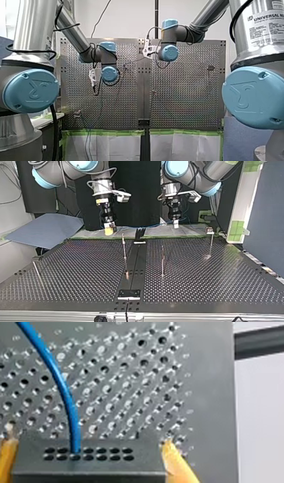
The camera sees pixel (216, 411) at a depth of 46.1 centimetres.
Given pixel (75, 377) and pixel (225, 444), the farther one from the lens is pixel (225, 444).
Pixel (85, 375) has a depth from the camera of 41.7 centimetres.
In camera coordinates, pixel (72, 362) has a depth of 41.0 centimetres.
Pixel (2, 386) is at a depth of 40.2 centimetres.
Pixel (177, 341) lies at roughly 42.7 centimetres from the camera.
